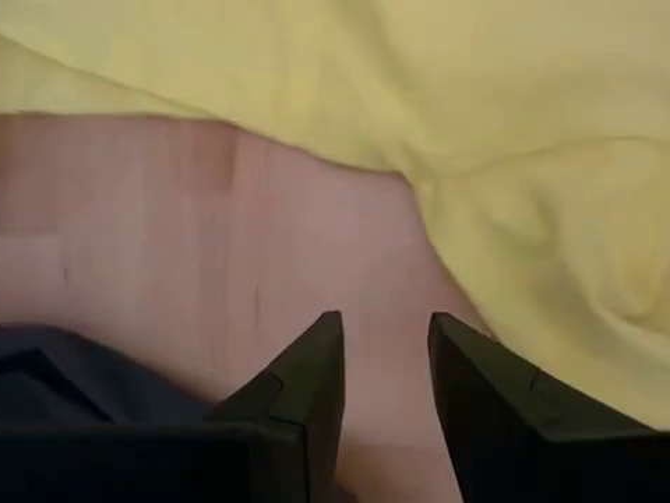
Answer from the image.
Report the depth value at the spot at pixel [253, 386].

Along the camera's viewing axis, the spot at pixel [253, 386] is 7.0 centimetres out.

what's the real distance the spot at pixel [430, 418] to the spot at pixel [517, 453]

The 3D distance between the spot at pixel [430, 418] and the spot at pixel [517, 453] comes to 12.4 centimetres.

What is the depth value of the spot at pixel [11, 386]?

The spot at pixel [11, 386] lies at roughly 19.2 centimetres from the camera.

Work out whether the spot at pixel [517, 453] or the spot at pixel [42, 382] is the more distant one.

Given the spot at pixel [517, 453] and the spot at pixel [42, 382], the farther one from the lens is the spot at pixel [42, 382].

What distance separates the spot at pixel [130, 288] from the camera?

The camera sees the spot at pixel [130, 288] at a depth of 21.5 centimetres.

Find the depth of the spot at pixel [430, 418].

The distance from the camera to the spot at pixel [430, 418] is 18.1 centimetres.

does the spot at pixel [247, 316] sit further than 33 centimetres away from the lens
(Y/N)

N.

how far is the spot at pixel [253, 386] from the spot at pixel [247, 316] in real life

The vector from the spot at pixel [247, 316] to the spot at pixel [253, 386] has a length of 13.4 centimetres.

